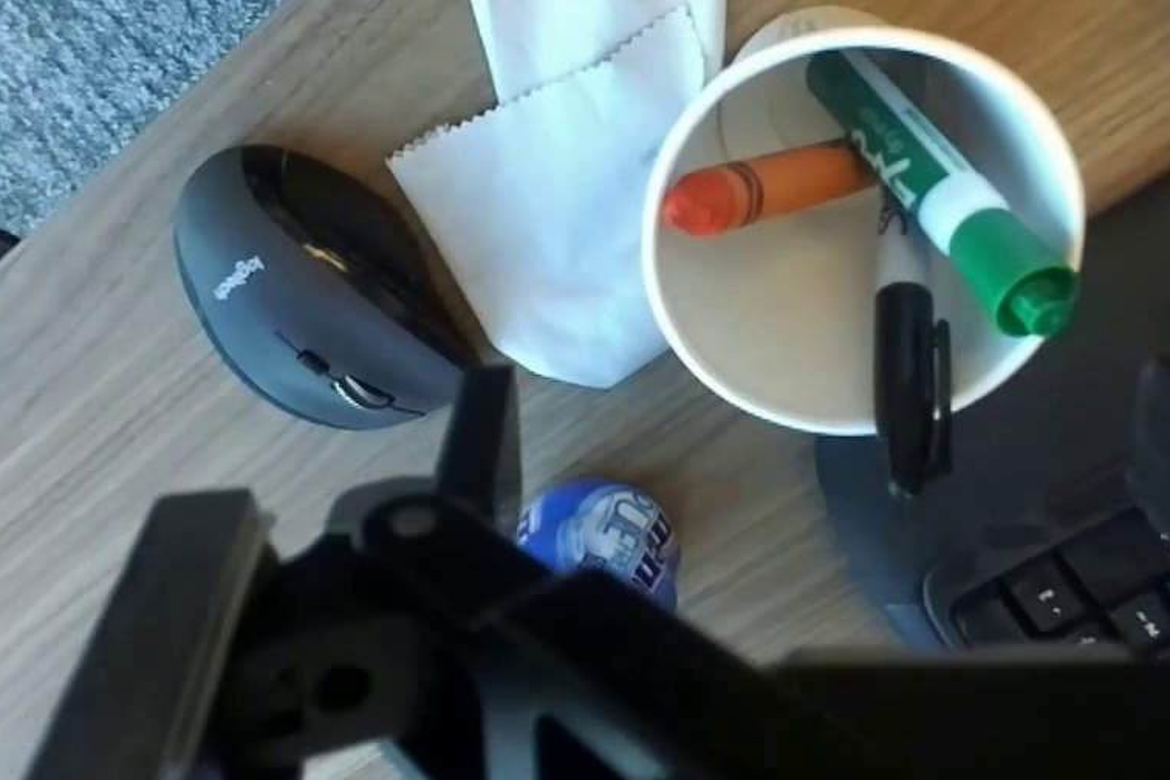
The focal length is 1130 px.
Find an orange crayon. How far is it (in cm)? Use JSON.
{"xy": [774, 186], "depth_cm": 25.4}
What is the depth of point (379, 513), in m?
0.114
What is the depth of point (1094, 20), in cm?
31.5
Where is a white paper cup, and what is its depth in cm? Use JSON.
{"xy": [721, 362], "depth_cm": 25.8}
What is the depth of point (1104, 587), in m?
0.337
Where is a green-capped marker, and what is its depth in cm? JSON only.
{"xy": [923, 161], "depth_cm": 25.3}
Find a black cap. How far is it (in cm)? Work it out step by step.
Pixel: (909, 376)
Edge pixels: (874, 390), (949, 388)
Span in the image = √((949 − 874)² + (390 − 388)²) = 75 px
Real span ≈ 1.6 cm
Distance = focal length × real span ÷ span in the image = 1130 × 1.6 ÷ 75 = 24.1 cm
